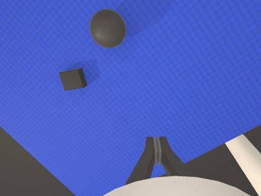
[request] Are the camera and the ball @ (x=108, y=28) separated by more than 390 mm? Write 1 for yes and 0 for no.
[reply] 0
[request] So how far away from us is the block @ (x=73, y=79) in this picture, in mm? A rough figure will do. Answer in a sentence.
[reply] The block @ (x=73, y=79) appears at a camera distance of 358 mm.
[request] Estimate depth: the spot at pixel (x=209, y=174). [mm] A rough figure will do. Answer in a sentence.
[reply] The depth of the spot at pixel (x=209, y=174) is 1243 mm.
